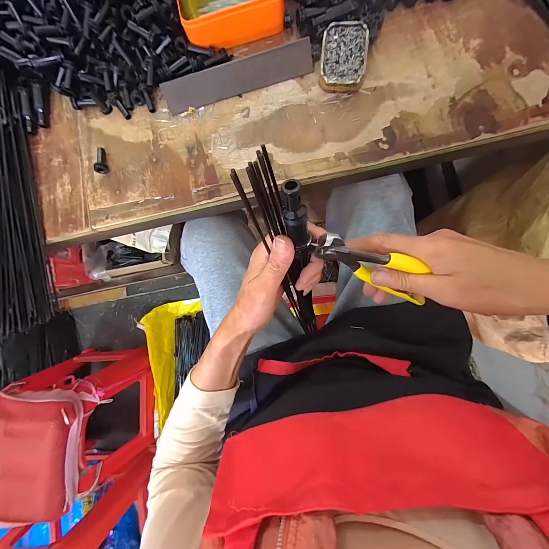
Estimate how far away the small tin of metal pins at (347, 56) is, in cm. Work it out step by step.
Edge pixels: (347, 21), (340, 92)
True span ≈ 9.9 cm
Span in the image = √((347 - 340)² + (92 - 21)²) = 71 px
Focal length ≈ 250 px
Depth = focal length · true span / span in the image = 250 · 9.9 / 71 = 34.9 cm
